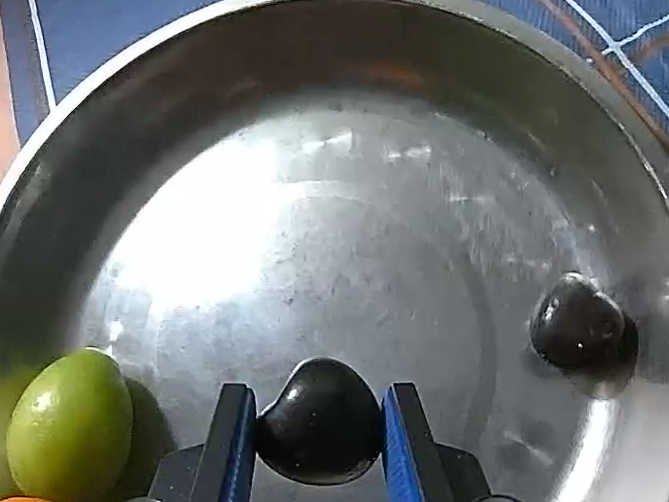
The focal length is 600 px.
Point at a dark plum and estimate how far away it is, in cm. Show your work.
Pixel: (320, 432)
Opposite edges: (288, 479), (361, 378)
Apparent size = sqrt((361 - 288)^2 + (479 - 378)^2) = 125 px
True size ≈ 2.6 cm
Distance = focal length * true size / apparent size = 600 * 2.6 / 125 = 12.5 cm
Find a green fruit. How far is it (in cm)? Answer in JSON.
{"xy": [69, 432], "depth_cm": 15.9}
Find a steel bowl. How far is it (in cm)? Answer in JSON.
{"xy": [510, 38], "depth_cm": 16.6}
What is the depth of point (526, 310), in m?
0.17
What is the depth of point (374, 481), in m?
0.17
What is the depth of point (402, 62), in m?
0.19
